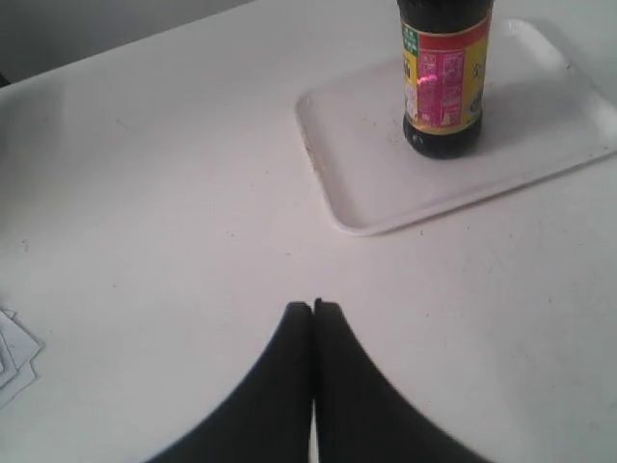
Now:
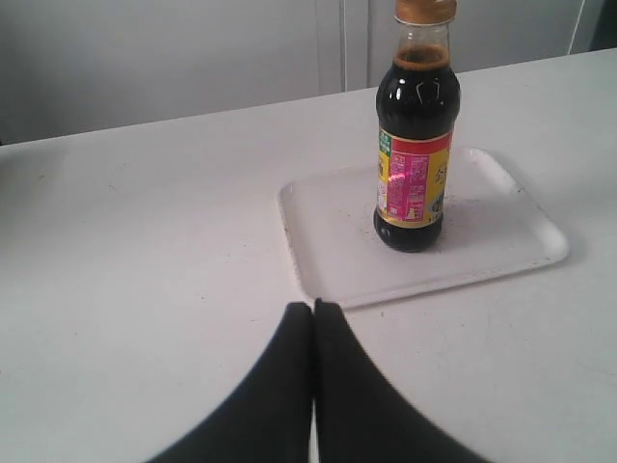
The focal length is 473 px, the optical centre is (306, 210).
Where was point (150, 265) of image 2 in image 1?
[173, 206]
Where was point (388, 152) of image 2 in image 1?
[415, 51]
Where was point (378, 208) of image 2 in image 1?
[407, 115]
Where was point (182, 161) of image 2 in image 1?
[186, 82]
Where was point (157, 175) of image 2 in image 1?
[162, 101]
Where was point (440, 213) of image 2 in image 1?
[479, 112]
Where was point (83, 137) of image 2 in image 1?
[77, 67]
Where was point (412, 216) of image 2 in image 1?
[447, 121]
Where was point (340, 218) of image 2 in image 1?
[366, 128]
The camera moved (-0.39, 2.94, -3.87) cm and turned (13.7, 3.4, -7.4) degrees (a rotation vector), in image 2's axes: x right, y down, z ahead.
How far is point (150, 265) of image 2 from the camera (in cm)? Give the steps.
Same point in image 1: (173, 206)
Lens distortion: small
Without the rotation = (173, 206) rotated by (-13.7, -3.4, 7.4) degrees = (133, 302)
Shift in y = 302 - 265 = 37 px
Pixels from centre = 302 - 210 = 92 px
Depth = (focal length * move down - pixels from centre * move ahead) / shift = (473 * 2.94 - 92 * (-3.87)) / 37 = (1390.62 - (-356.04)) / 37 = 1746.66 / 37 = 47.2 cm
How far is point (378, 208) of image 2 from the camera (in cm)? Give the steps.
Same point in image 1: (407, 115)
Lens distortion: small
Without the rotation = (407, 115) rotated by (-13.7, -3.4, 7.4) degrees = (380, 241)
Shift in y = 241 - 208 = 33 px
Pixels from centre = 241 - 210 = 31 px
Depth = (focal length * move down - pixels from centre * move ahead) / shift = (473 * 2.94 - 31 * (-3.87)) / 33 = (1390.62 - (-119.97)) / 33 = 1510.59 / 33 = 45.8 cm
